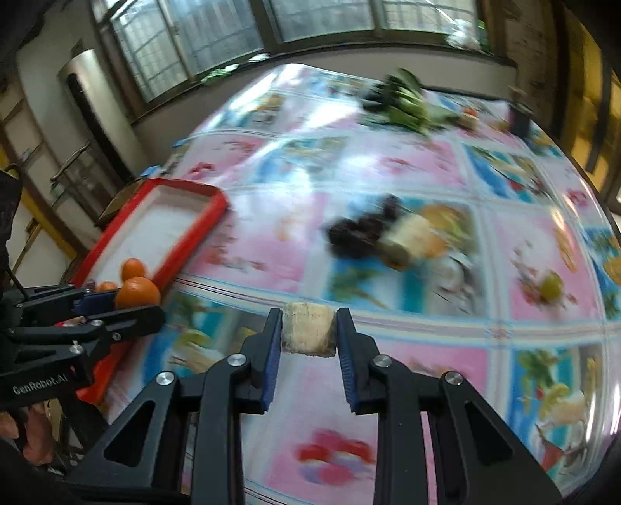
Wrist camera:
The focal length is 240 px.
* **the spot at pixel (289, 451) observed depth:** 11.4 centimetres
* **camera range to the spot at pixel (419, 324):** 14.9 centimetres
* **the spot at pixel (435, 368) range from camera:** 12.7 centimetres
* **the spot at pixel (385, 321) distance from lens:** 15.7 centimetres
